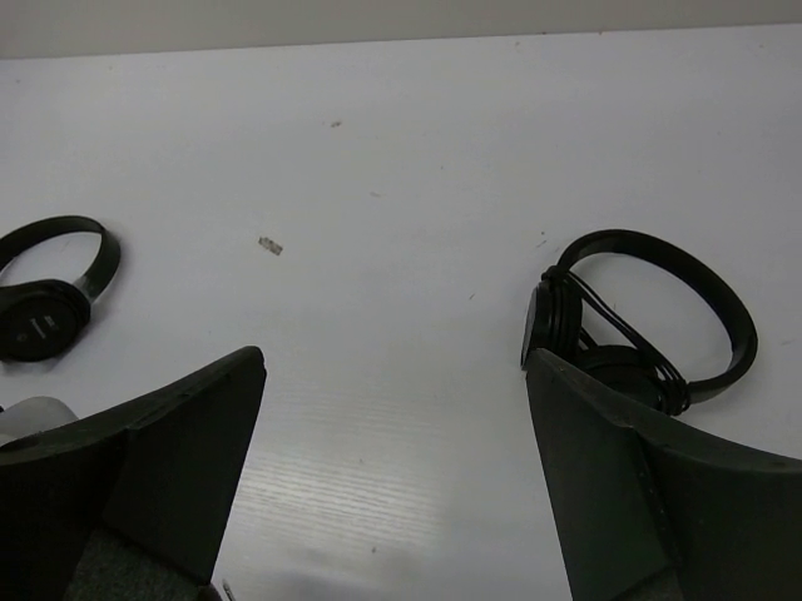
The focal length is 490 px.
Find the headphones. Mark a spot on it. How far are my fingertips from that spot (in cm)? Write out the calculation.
Where the fingertips would meet: at (392, 360), depth ≈ 14.9 cm
Headphones: at (635, 369), depth ≈ 31.1 cm
Ahead = object depth - fingertip depth = 31.1 - 14.9 = 16.2 cm
Right of the fingertips ≈ 14.8 cm
Down from the fingertips ≈ 2.7 cm
Total distance = √(ahead² + right² + down²) = √(16.2² + 14.8² + 2.7²) = 22.1 cm
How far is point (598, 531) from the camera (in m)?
0.093
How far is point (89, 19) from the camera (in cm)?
64.6
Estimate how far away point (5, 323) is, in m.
0.411
